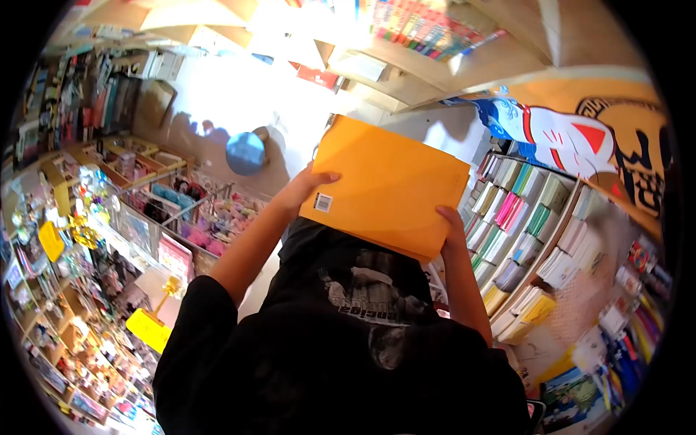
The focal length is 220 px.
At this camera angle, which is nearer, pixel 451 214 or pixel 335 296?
pixel 335 296

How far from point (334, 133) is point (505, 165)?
4.264 ft

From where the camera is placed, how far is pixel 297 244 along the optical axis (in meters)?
0.543

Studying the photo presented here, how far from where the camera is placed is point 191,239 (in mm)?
783

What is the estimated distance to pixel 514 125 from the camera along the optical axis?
62.0cm

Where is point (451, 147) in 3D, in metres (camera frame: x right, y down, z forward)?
(0.752, -0.484, 1.302)

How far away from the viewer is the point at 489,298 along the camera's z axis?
91.2cm

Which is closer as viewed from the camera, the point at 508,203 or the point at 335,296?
the point at 335,296

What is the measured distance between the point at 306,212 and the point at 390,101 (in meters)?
1.048

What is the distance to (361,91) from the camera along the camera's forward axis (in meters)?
1.163

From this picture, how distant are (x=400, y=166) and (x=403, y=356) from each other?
319 millimetres

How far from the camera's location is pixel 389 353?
206 millimetres

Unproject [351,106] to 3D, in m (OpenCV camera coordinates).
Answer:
(0.075, -0.697, 1.246)

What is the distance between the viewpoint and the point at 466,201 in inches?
58.81

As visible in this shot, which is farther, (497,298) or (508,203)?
(508,203)

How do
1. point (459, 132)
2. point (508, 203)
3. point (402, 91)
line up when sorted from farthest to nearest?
point (459, 132) → point (508, 203) → point (402, 91)

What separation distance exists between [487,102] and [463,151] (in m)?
0.658

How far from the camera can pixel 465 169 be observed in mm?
393

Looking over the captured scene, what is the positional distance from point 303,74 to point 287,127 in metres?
0.399

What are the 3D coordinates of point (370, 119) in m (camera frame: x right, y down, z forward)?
(0.203, -0.637, 1.300)

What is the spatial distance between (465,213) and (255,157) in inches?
60.87

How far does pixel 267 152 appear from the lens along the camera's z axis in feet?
4.659

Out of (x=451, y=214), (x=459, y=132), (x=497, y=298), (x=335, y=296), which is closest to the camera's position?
(x=335, y=296)
